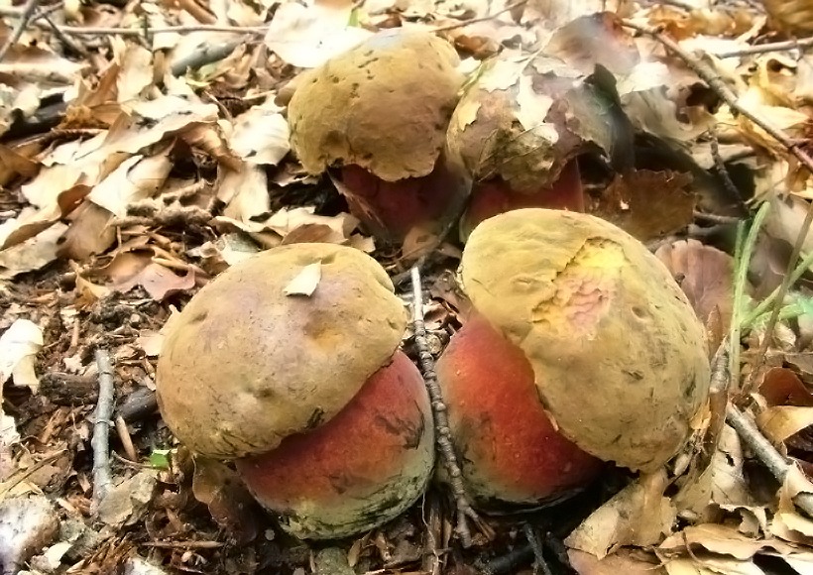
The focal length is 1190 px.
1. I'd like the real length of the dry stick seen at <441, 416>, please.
Roughly 9.3 cm.
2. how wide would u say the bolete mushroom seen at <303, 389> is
Roughly 8.8 cm.
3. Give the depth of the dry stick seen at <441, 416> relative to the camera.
Roughly 38.7 cm.
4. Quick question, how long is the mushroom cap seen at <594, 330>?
Roughly 8.5 cm.
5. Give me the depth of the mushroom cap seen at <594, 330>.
Roughly 33.8 cm.
